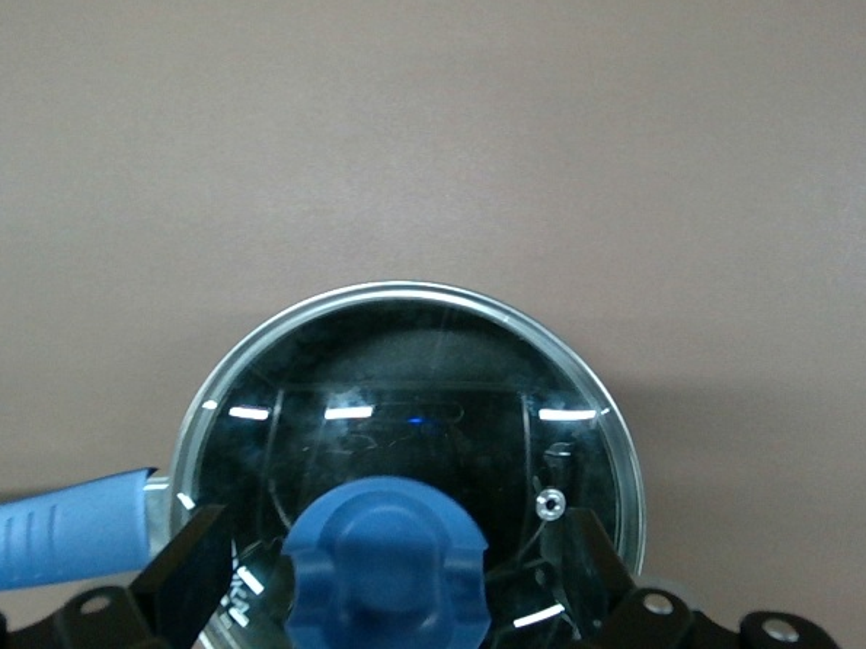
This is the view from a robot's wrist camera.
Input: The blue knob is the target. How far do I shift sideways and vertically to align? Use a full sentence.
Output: To line the gripper up with the blue knob, it should move 0.4 centimeters to the left and 1.0 centimeters down.
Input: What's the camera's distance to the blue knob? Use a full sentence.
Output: The blue knob sits 15.9 centimeters from the camera.
